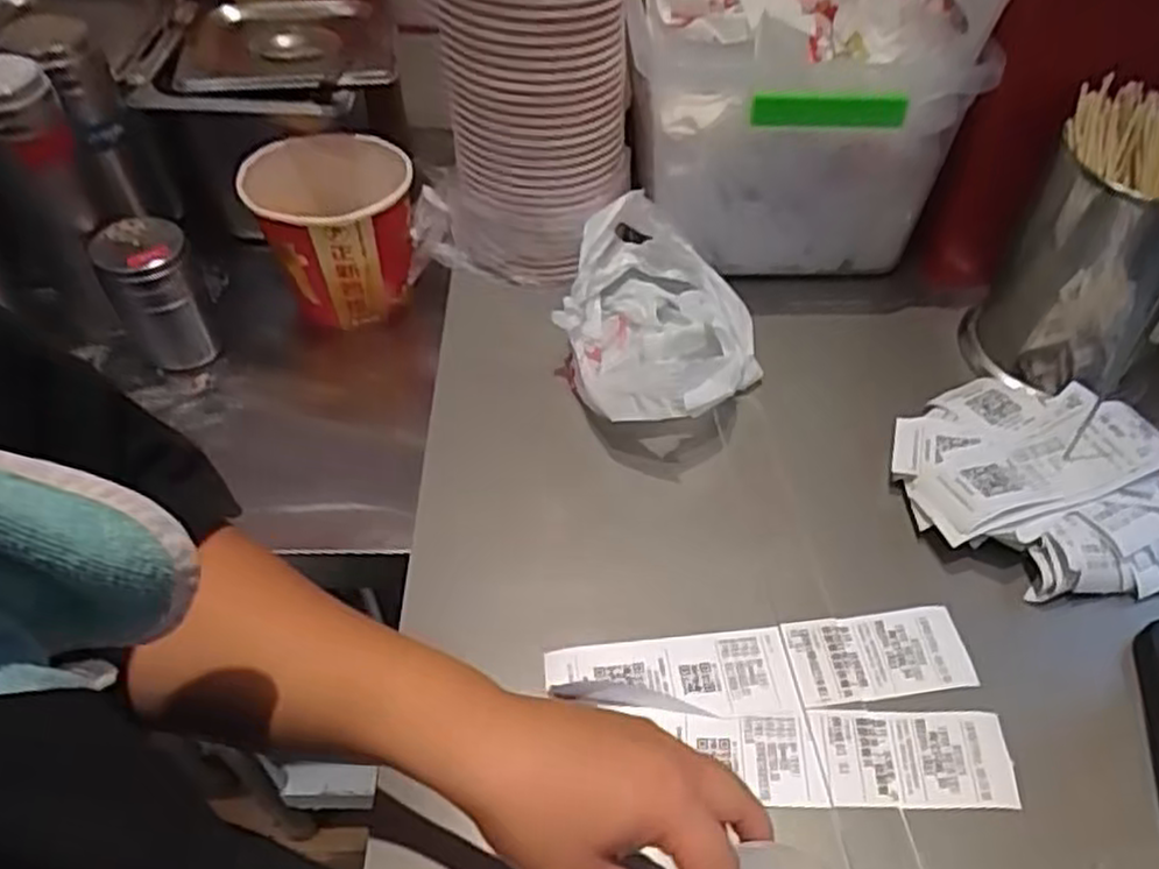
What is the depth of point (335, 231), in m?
0.66
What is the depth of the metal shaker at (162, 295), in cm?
66.6
